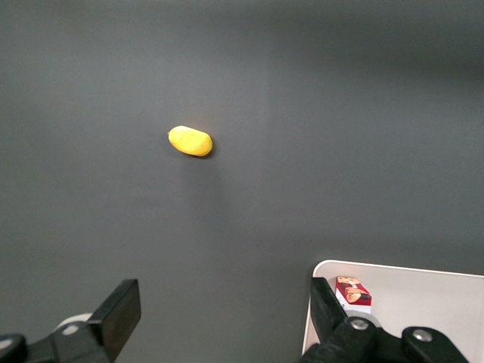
Question: How far must the arm move sideways so the gripper is aligned with the box seen at (352, 293)? Answer in a sentence.
Answer: The TCP must translate sideways to align with the box seen at (352, 293), by 20.9 cm right.

Question: If we only count the gripper's forward direction, how far is the box seen at (352, 293) from the fingertips? Answer in a sentence.
Answer: The remaining forward travel before the fingers are even with the box seen at (352, 293) is 33.4 cm.

Question: Figure out if the end effector must move up or down in its own image frame to point at the box seen at (352, 293). Answer in a sentence.
Answer: In the gripper's camera frame, the direction toward the box seen at (352, 293) is down.

